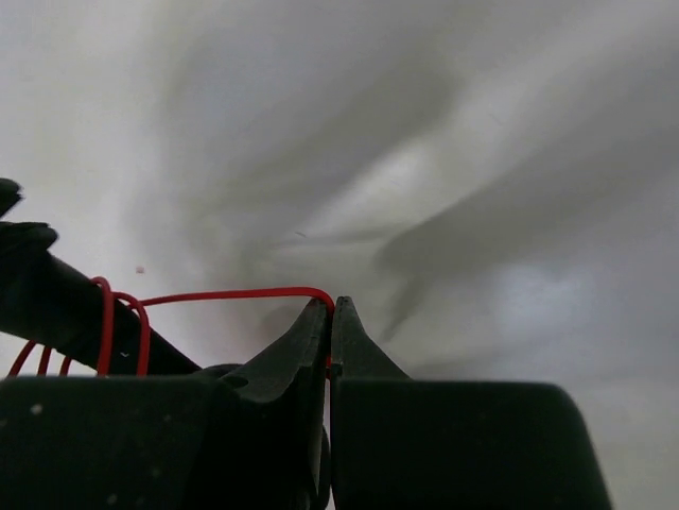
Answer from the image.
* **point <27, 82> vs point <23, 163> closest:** Point <27, 82>
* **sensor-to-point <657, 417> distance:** 145mm
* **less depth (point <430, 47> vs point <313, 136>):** Point <430, 47>
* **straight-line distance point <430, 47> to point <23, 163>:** 261mm
